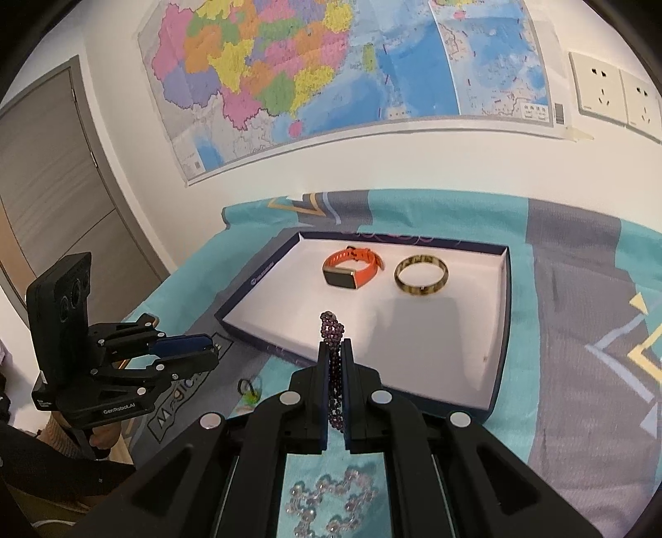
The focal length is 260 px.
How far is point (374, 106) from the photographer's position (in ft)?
0.993

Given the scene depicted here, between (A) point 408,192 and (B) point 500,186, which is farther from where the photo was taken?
(A) point 408,192

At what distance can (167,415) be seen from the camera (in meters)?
0.221

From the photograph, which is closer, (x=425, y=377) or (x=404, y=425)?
(x=404, y=425)

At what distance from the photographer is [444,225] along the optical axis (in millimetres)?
351

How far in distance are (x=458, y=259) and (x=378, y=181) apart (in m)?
0.199

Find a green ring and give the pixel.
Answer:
[248,391]

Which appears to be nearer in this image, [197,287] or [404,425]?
[404,425]

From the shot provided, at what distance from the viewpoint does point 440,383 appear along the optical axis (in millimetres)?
180

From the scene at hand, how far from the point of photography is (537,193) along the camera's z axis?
9.96 inches

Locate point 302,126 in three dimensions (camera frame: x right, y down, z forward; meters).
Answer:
(-0.053, -0.283, 0.382)

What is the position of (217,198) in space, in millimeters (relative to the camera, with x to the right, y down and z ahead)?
(-337, -257, 658)

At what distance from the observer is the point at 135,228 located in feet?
3.610

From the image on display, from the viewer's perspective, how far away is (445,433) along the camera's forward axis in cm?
6.2

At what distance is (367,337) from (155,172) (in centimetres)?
103.4

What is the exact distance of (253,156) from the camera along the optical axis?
48.6 cm

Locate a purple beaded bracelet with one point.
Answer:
(331, 327)

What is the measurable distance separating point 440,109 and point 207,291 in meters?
0.460

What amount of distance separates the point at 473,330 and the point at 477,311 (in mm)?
24
